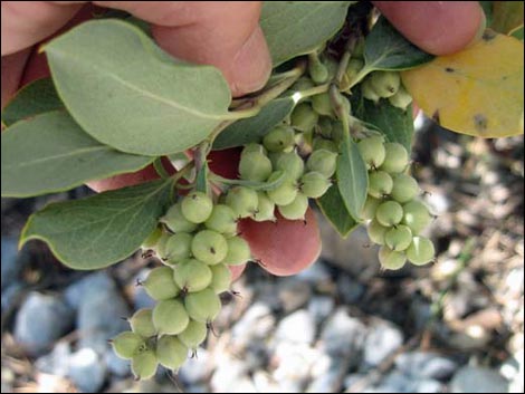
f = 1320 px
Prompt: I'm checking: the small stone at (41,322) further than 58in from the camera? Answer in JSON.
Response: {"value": false}

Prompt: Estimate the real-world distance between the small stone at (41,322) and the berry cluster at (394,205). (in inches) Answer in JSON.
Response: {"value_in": 16.4}

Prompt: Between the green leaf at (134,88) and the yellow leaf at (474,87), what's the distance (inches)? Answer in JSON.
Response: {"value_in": 2.9}

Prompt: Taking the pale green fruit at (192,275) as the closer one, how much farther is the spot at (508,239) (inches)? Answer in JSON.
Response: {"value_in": 15.7}

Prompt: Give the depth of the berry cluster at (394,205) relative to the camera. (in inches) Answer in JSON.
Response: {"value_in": 11.1}

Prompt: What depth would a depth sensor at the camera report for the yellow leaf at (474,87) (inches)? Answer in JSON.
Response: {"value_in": 10.9}

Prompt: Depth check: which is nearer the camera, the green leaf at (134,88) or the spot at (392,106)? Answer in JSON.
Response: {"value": "green leaf at (134,88)"}

